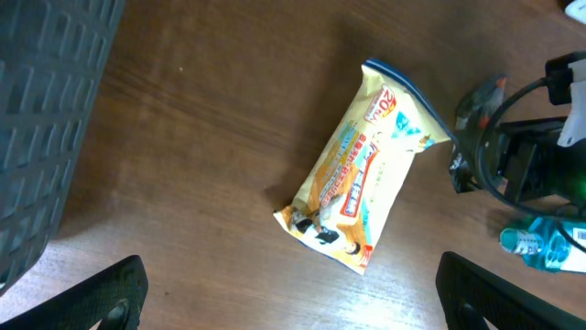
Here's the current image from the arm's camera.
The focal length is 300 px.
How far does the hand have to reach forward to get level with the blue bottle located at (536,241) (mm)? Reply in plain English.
For the fingertips to be even with the blue bottle located at (536,241), the arm must advance 223 mm.
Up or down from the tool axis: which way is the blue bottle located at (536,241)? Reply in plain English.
To aim directly at the blue bottle located at (536,241), the end effector must shift, in its own frame, down.
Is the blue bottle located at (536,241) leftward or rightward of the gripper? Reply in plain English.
To grasp the blue bottle located at (536,241), the jaws have to slide right.
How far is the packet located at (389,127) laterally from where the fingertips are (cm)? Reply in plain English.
To be in line with the packet located at (389,127), the fingertips should slide 9.9 cm to the right.
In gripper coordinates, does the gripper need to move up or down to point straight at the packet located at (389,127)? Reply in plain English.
For pointing at the packet located at (389,127), the required vertical shift in the gripper frame is down.
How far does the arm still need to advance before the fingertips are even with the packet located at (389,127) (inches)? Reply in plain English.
The fingertips would draw even with the packet located at (389,127) after a forward move of 8.8 in.
